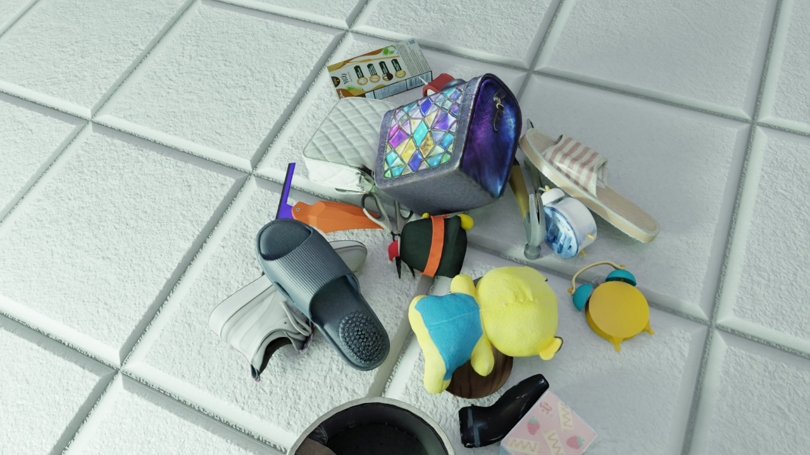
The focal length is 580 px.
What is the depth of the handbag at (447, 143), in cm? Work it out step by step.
Edge pixels: (377, 144), (518, 143)
Actual span across the view ≈ 22.6 cm
Span in the image = √((518 - 377)² + (144 - 143)²) = 141 px
Depth = focal length × actual span / span in the image = 580 × 22.6 / 141 = 93.0 cm
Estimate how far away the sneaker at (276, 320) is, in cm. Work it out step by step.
Edge pixels: (221, 340), (365, 247)
Actual span across the view ≈ 26.1 cm
Span in the image = √((365 - 221)² + (340 - 247)²) = 171 px
Depth = focal length × actual span / span in the image = 580 × 26.1 / 171 = 88.5 cm
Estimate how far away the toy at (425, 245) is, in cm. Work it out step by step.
Edge pixels: (388, 246), (466, 246)
Actual span across the view ≈ 12.1 cm
Span in the image = 466 - 388 = 78 px
Depth = focal length × actual span / span in the image = 580 × 12.1 / 78 = 90.0 cm
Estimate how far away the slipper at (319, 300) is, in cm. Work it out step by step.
Edge pixels: (264, 225), (387, 354)
Actual span across the view ≈ 25.2 cm
Span in the image = √((387 - 264)² + (354 - 225)²) = 178 px
Depth = focal length × actual span / span in the image = 580 × 25.2 / 178 = 82.1 cm
